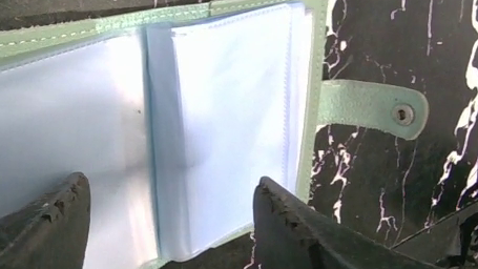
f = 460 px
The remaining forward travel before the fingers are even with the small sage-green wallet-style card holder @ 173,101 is 1 in.
